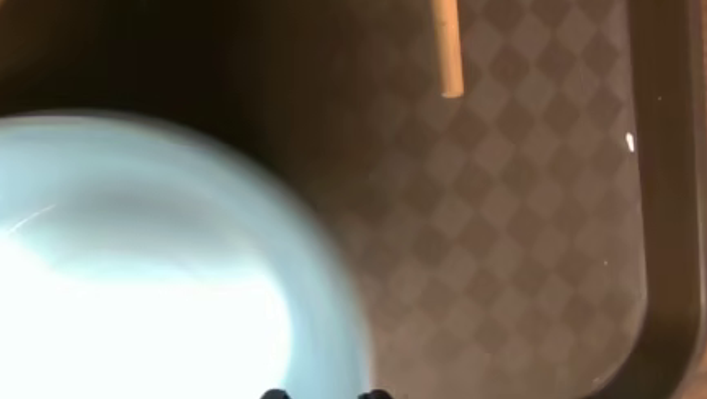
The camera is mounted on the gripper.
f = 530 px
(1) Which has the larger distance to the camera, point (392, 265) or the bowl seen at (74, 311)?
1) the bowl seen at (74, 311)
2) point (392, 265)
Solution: 2) point (392, 265)
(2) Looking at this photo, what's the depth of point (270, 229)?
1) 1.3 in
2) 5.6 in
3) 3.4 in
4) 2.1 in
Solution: 2) 5.6 in
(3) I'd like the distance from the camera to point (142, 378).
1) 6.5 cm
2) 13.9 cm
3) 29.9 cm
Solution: 2) 13.9 cm
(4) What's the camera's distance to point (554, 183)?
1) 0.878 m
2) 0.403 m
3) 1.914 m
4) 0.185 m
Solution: 4) 0.185 m
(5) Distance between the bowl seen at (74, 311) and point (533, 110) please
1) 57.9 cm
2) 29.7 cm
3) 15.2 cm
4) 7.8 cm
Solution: 3) 15.2 cm
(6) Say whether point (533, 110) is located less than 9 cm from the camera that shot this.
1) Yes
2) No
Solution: 2) No
